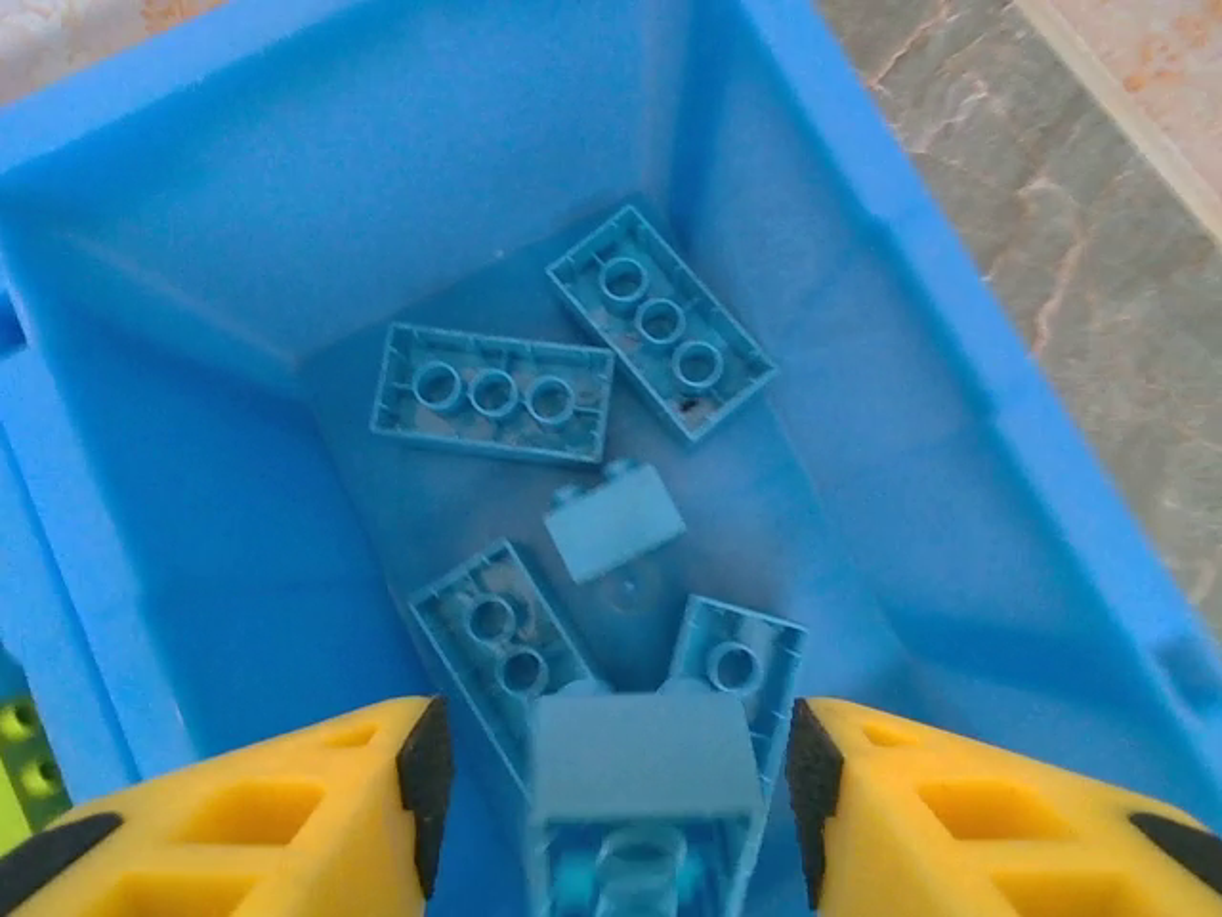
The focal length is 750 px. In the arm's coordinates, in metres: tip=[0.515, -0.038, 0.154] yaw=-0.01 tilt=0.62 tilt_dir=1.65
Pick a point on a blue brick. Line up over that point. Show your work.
Blue brick: pixel (694, 362)
Spot straight below the gripper: (649, 645)
Error right in the image: about 0.014 m
Error up in the image: about 0.081 m
Image right, in the arm's axes = (cos(yaw), sin(yaw)) = (cos(-0.01), sin(-0.01)) = (1.000, -0.010)
Image up, in the arm's axes = (-sin(yaw), cos(yaw)) = (0.010, 1.000)
Move = error right * image right + error up * image up = 0.014 * (1.000, -0.010) + 0.081 * (0.010, 1.000) = (0.015, 0.081) m
Target = tip + move = (0.515, -0.038) + (0.015, 0.081) = (0.530, 0.043) m
Distance to move = sqrt(0.015^2 + 0.081^2) = 0.082 m
Lined up before moving (within 0.02 m)? 0.082 >= 0.02, so no
